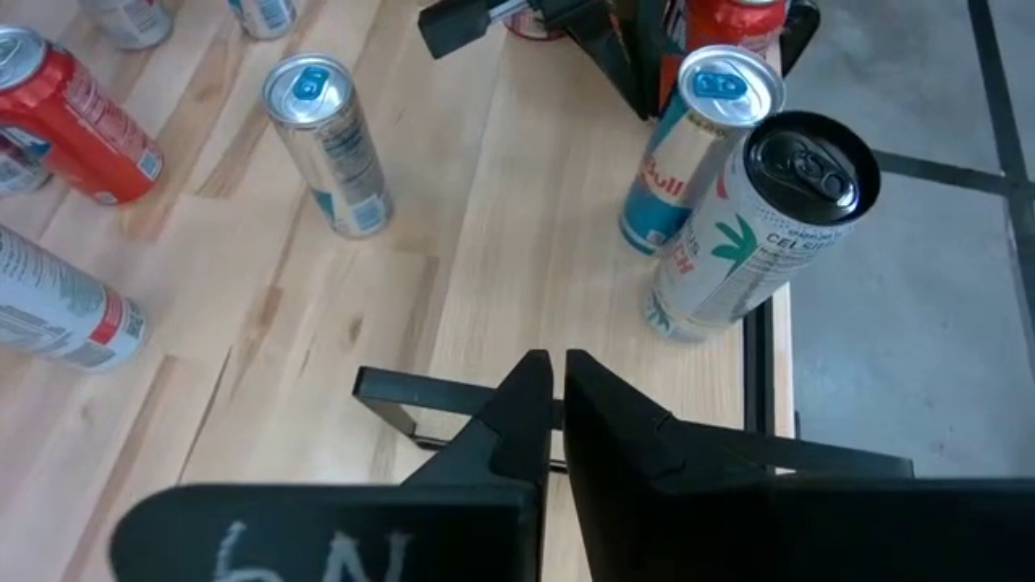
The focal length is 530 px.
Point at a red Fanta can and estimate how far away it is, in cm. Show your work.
Location: (70, 126)
Endpoints: (35, 158), (96, 81)
Size in the image = √((96 - 35)² + (158 - 81)²) = 98 px
Real size ≈ 6.5 cm
Depth = focal length × real size / size in the image = 530 × 6.5 / 98 = 35.2 cm
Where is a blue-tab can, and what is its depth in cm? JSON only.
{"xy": [311, 99], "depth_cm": 29.6}
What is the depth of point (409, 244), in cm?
40.9
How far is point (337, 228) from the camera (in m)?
0.397
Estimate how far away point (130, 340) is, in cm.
35.6
